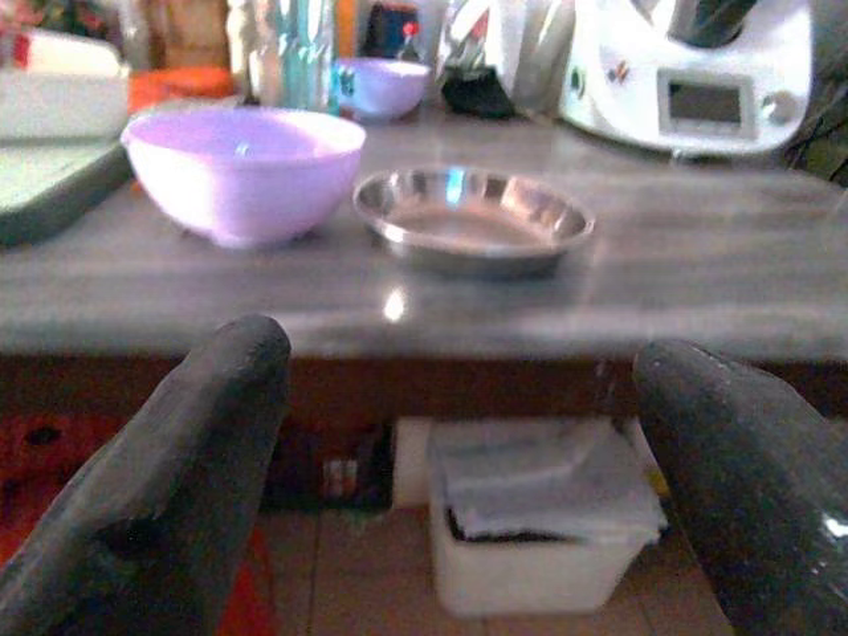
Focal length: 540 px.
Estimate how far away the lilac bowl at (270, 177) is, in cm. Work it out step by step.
Actual size ≈ 11.7 cm
Opposite edges: (139, 177), (353, 177)
Apparent size = 353 - 139 = 214 px
Distance = focal length · actual size / apparent size = 540 · 11.7 / 214 = 29.5 cm
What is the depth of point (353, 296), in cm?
31.6
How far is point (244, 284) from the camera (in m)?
0.317
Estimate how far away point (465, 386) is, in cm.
29.0
